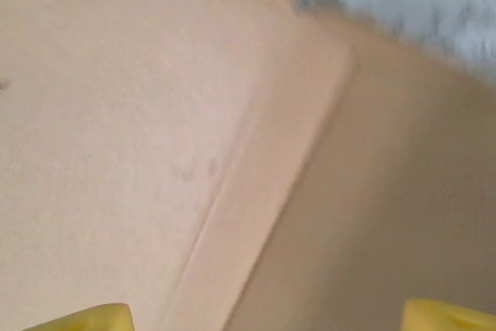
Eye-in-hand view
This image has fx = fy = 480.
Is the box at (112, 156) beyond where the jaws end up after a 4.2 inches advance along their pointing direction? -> Yes
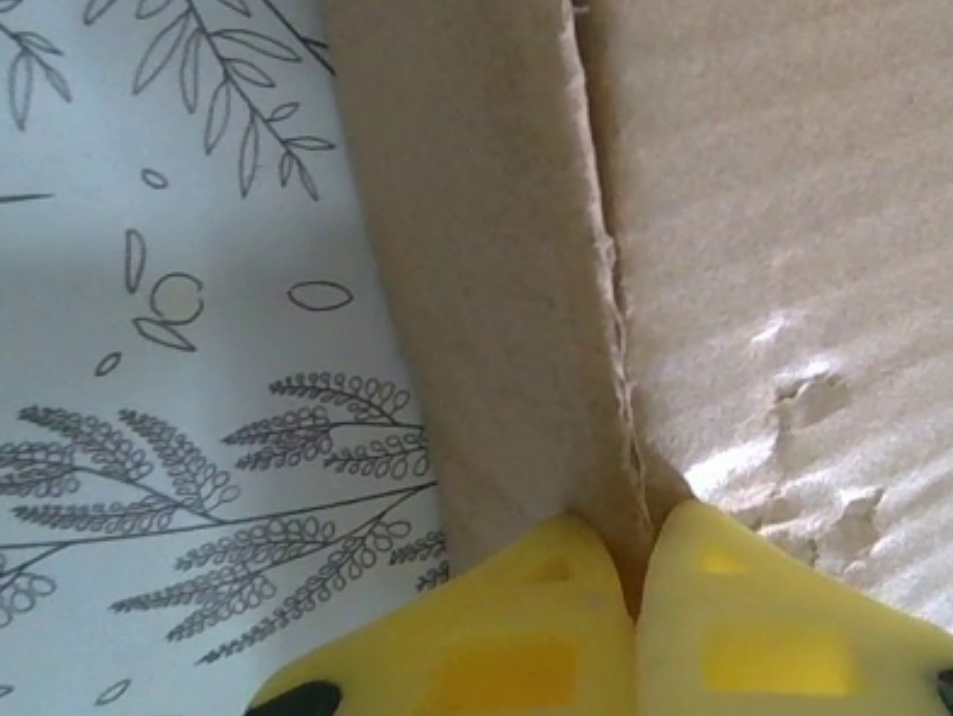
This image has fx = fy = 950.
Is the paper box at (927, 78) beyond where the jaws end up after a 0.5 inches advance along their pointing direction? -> Yes
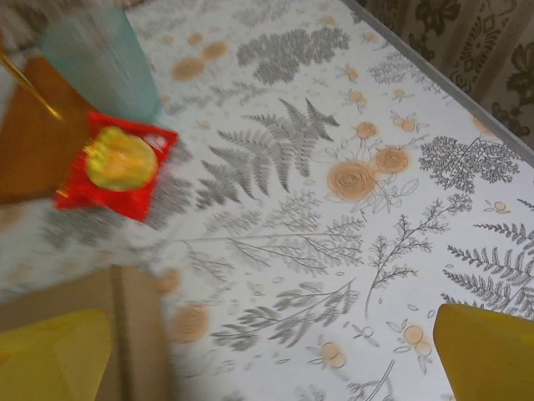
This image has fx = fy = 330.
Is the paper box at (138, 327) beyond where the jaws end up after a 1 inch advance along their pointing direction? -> Yes
